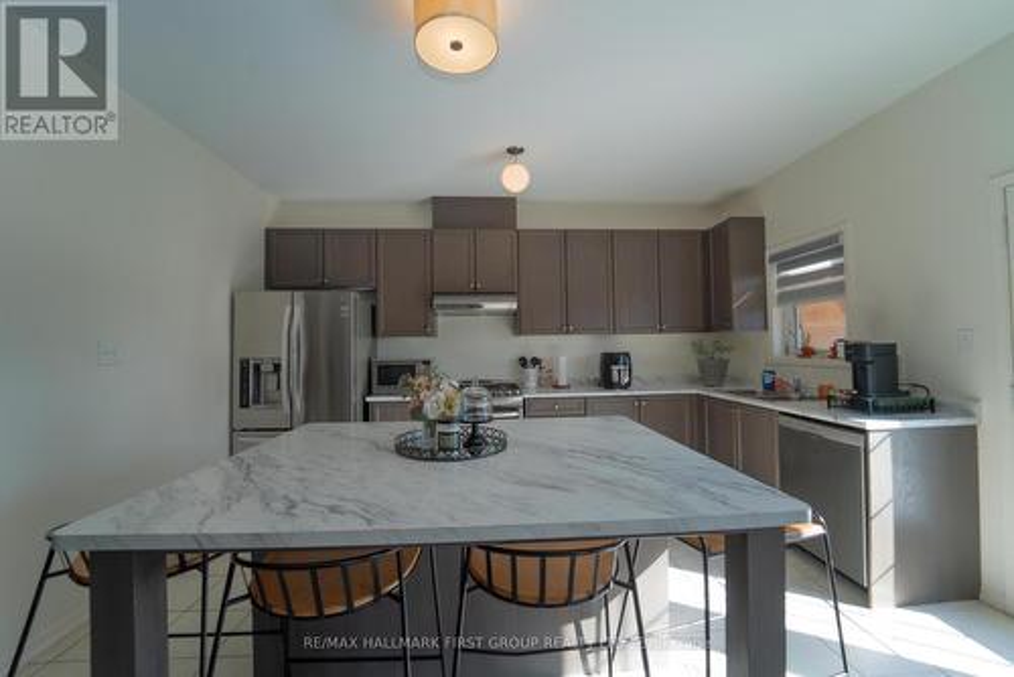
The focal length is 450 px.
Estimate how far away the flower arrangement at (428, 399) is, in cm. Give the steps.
Edges: (403, 390), (460, 390)
Actual span ~ 20.0 cm
Span in the image = 460 - 403 = 57 px
Depth = focal length * actual span / span in the image = 450 * 20.0 / 57 = 157.9 cm
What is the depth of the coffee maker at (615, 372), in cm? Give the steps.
Edges: (615, 351), (615, 389)
Actual span ~ 32.4 cm
Span in the image = 389 - 351 = 38 px
Depth = focal length * actual span / span in the image = 450 * 32.4 / 38 = 383.7 cm
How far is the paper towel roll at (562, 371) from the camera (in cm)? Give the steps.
Edges: (560, 354), (562, 388)
Actual span ~ 29.6 cm
Span in the image = sqrt((562 - 560)**2 + (388 - 354)**2) = 34 px
Depth = focal length * actual span / span in the image = 450 * 29.6 / 34 = 391.8 cm
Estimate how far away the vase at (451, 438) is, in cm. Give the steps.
Edges: (449, 422), (449, 454)
Actual span ~ 11.5 cm
Span in the image = 454 - 422 = 32 px
Depth = focal length * actual span / span in the image = 450 * 11.5 / 32 = 161.7 cm
